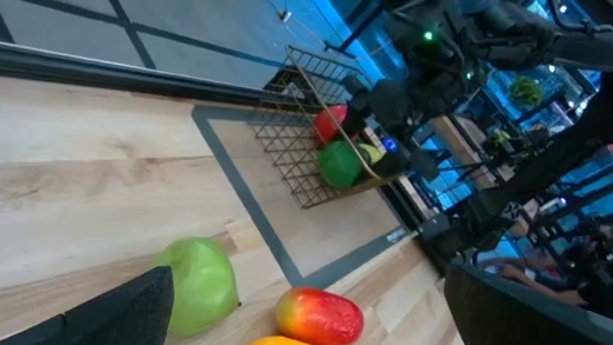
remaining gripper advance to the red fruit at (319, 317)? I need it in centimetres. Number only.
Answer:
21.3
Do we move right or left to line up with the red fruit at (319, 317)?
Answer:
right
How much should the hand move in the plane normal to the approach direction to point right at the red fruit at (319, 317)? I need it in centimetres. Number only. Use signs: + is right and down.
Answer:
[3.2, 16.0]
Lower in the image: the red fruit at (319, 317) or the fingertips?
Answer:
the red fruit at (319, 317)
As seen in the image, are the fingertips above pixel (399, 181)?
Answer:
no
